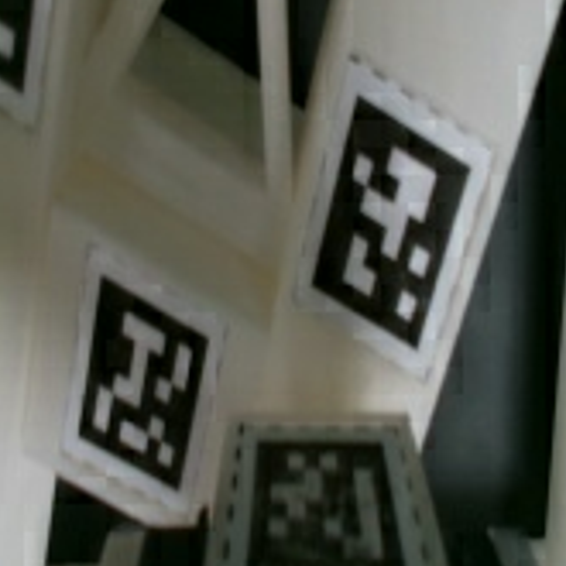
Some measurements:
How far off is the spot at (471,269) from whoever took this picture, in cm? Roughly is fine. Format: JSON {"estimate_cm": 9}
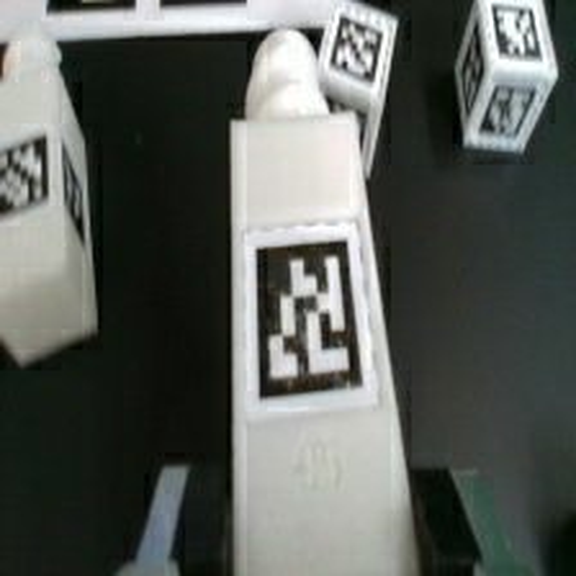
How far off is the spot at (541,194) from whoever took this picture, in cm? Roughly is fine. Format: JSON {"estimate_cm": 20}
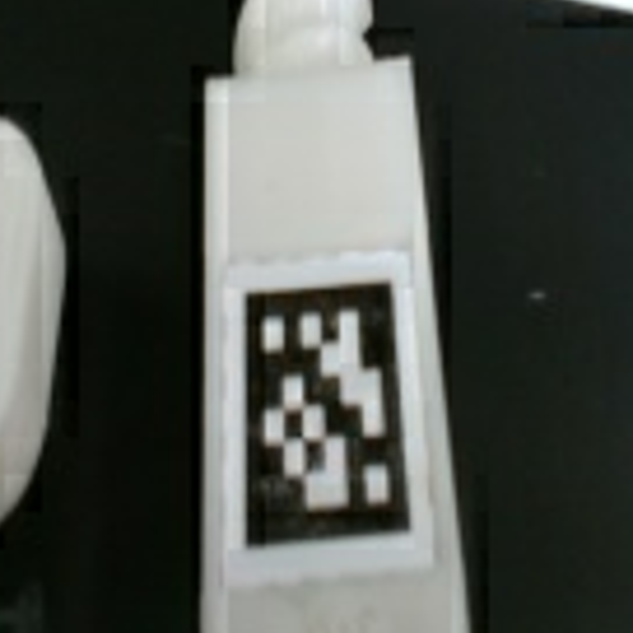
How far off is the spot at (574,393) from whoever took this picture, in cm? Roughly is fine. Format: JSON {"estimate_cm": 13}
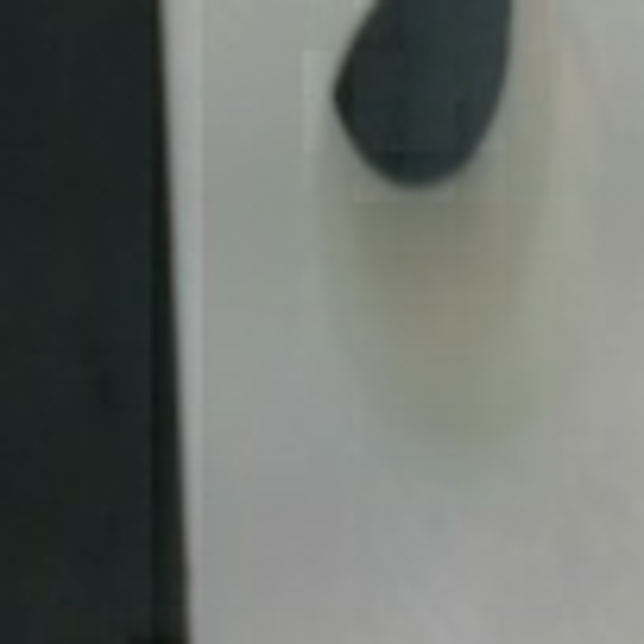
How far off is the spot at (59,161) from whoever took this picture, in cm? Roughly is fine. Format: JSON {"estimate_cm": 18}
